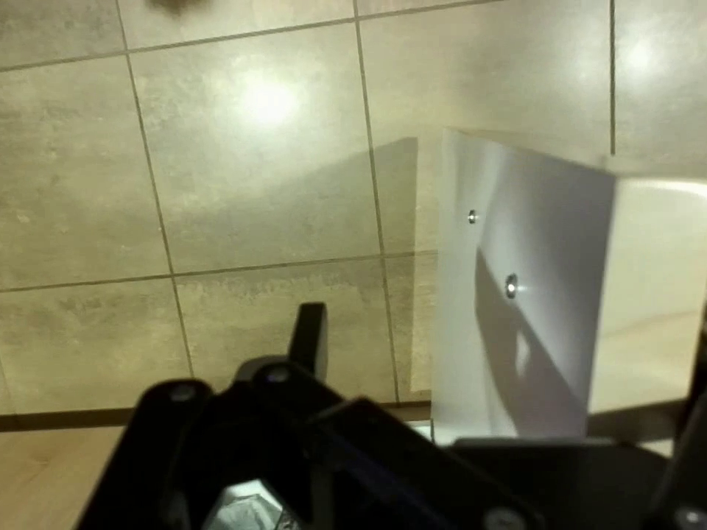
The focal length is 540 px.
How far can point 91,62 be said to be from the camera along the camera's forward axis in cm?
84.1

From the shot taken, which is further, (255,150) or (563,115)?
(255,150)

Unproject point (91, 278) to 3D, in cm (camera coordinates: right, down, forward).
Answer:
(-44.3, 2.3, 93.2)

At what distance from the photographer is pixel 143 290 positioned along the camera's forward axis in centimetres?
92.7

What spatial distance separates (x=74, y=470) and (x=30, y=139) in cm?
51.8

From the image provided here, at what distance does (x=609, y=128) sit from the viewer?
2.557ft

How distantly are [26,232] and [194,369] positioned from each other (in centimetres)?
35.8

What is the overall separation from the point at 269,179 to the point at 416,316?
1.058 ft

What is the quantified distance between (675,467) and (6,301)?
3.595ft

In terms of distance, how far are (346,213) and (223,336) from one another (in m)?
0.303

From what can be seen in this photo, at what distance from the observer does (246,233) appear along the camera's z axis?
0.882m

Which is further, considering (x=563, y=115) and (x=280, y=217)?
(x=280, y=217)

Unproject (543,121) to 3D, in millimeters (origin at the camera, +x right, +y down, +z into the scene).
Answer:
(280, -211, 788)

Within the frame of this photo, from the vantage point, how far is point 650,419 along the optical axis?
4.48 inches

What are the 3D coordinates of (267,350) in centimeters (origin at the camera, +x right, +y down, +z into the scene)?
(-14.7, 14.7, 93.1)

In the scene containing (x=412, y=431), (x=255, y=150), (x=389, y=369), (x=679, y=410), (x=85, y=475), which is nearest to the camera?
(x=412, y=431)

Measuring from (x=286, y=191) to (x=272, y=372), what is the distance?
760mm

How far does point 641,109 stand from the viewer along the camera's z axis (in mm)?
768

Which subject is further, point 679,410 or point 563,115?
point 563,115

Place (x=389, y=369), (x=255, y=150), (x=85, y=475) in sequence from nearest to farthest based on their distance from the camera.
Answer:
(x=85, y=475)
(x=255, y=150)
(x=389, y=369)

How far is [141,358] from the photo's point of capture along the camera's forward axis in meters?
0.961

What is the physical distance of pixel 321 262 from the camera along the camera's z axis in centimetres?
88.0

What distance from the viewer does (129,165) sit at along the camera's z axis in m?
0.874
